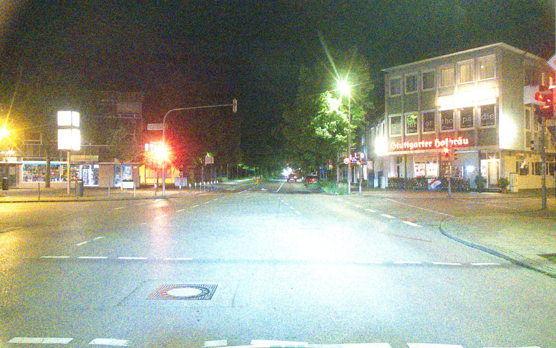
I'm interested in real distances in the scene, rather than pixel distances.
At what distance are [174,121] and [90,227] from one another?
158 feet

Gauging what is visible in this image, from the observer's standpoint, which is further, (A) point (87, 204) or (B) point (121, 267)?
(A) point (87, 204)

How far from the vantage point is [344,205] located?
24.5 metres

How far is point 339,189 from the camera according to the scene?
36796 millimetres

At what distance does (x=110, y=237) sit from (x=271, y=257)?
15.0ft

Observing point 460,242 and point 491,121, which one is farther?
point 491,121

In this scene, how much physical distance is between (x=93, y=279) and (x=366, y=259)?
15.5 ft

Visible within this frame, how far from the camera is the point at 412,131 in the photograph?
40.0 m

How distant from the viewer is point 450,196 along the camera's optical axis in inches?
1195

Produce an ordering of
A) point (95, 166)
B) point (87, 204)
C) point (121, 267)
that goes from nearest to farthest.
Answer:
1. point (121, 267)
2. point (87, 204)
3. point (95, 166)

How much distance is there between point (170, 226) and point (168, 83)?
50.4 m

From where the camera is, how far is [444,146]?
121 ft

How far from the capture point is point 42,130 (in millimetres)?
43192

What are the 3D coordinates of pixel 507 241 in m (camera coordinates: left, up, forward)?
(-5.00, -1.48, 10.37)

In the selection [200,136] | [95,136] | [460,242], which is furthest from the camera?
[200,136]

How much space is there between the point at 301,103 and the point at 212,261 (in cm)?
3616

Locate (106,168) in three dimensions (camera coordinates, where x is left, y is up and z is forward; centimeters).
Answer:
(1968, 30, 5214)

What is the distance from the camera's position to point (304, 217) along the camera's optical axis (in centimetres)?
1667

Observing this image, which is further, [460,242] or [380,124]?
[380,124]

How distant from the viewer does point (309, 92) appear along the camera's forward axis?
134 ft

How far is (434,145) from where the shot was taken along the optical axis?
37341 millimetres

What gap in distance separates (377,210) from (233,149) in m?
50.8

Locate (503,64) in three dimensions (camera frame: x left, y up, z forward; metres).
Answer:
(-15.90, 7.28, 33.62)
